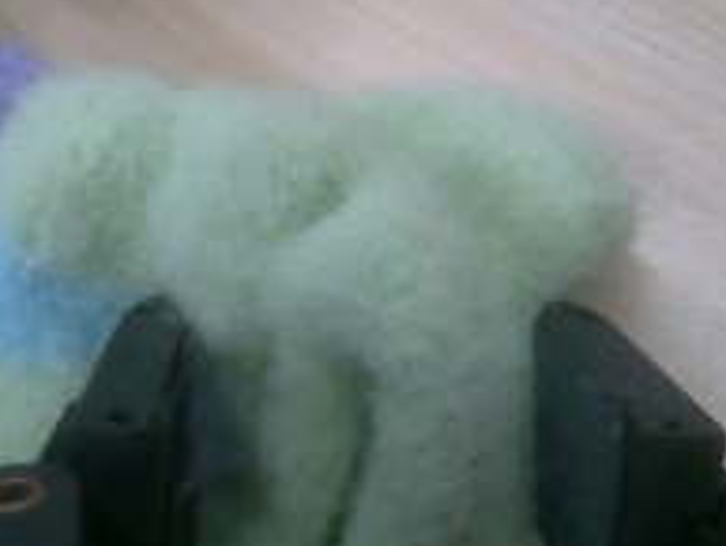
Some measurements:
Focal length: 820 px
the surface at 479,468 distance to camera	8 centimeters
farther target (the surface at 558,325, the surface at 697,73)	the surface at 697,73
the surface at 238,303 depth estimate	8 centimeters
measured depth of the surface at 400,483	8 centimeters
